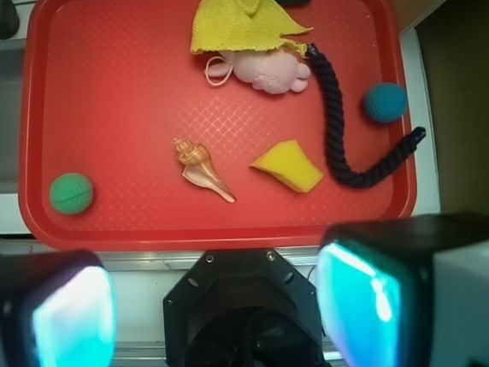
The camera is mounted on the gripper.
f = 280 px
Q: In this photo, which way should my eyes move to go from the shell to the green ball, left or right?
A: left
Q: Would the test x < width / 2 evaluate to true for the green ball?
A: yes
